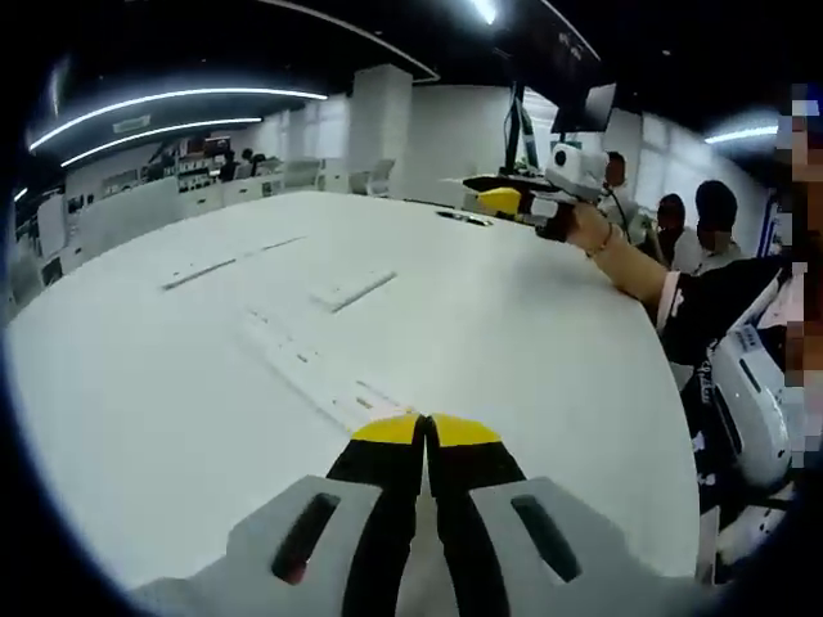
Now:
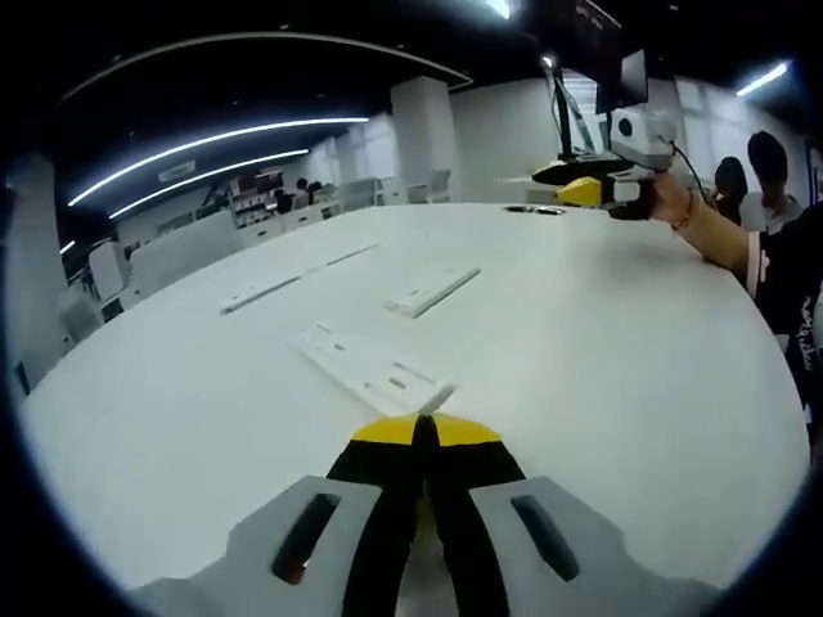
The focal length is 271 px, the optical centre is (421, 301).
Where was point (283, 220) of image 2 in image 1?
[223, 189]
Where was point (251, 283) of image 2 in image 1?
[190, 260]
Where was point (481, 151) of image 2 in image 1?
[430, 146]
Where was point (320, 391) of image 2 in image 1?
[254, 372]
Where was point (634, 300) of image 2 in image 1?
[535, 318]
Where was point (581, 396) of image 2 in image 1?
[466, 395]
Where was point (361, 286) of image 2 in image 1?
[292, 276]
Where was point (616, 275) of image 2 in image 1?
[524, 294]
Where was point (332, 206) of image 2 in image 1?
[273, 181]
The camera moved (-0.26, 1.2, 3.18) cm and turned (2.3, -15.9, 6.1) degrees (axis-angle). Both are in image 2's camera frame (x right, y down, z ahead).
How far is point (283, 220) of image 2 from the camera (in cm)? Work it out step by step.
In image 1: (223, 189)
Lens distortion: too large to triangulate
Depth ≈ 233.5 cm
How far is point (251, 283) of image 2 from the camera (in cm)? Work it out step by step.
In image 1: (190, 260)
Lens distortion: too large to triangulate
Depth ≈ 37.9 cm
